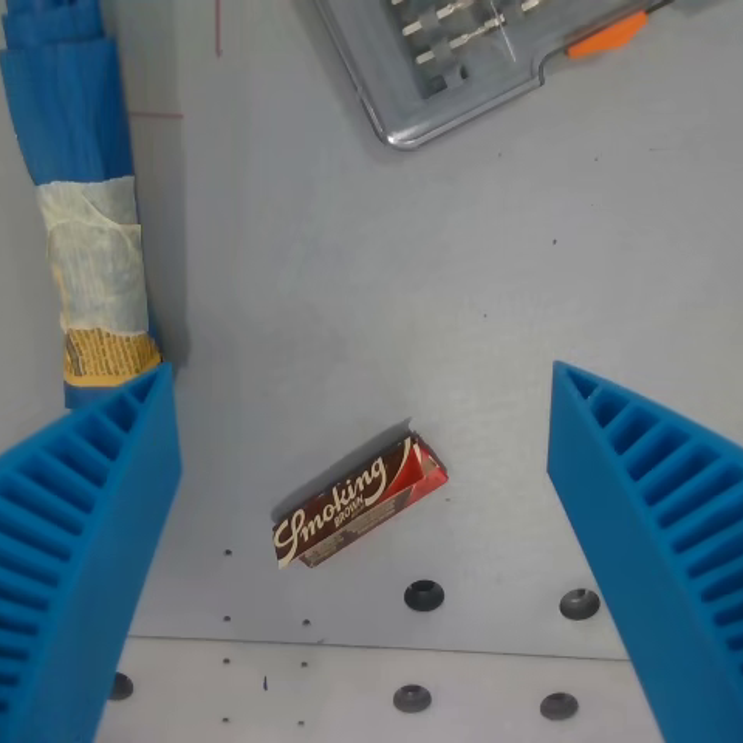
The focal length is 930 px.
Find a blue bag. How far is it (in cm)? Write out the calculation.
Location: (64, 109)
Edges: (38, 204), (136, 186)
Apparent size = √((136 − 38)² + (204 − 186)²) = 100 px
Physical size ≈ 3.3 cm
Distance from the camera = focal length × physical size / apparent size = 930 × 3.3 / 100 = 30.7 cm
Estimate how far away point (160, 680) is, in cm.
44.0
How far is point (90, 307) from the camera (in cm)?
33.1
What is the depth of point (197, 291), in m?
0.359
